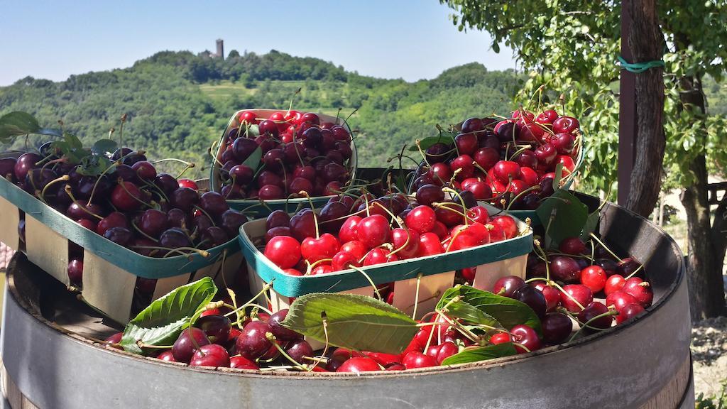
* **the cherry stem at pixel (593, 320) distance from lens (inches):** 24.8
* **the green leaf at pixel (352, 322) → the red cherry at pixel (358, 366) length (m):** 0.027
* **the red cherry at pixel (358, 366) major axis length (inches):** 1.0
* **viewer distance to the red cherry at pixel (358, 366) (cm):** 55.8
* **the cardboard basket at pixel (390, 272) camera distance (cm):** 61.9
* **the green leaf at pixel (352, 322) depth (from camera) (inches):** 22.1
